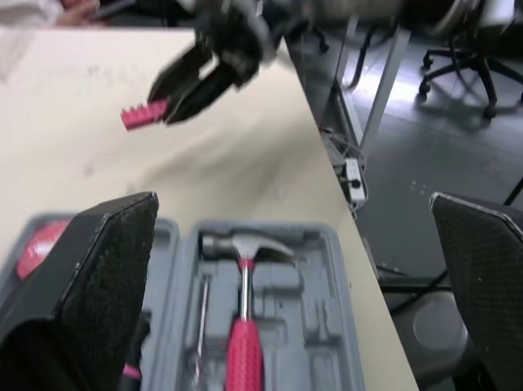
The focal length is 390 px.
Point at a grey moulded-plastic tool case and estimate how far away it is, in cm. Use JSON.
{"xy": [304, 312], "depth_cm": 26.9}
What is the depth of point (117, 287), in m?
0.072
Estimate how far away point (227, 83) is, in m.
0.329
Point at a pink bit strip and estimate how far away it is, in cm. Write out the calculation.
Position in the image: (144, 114)
Opposite edges: (122, 121), (166, 107)
Span in the image = √((166 - 122)² + (121 - 107)²) = 46 px
Actual span ≈ 3.9 cm
Depth = focal length × actual span / span in the image = 390 × 3.9 / 46 = 33.1 cm
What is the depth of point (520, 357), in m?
0.067
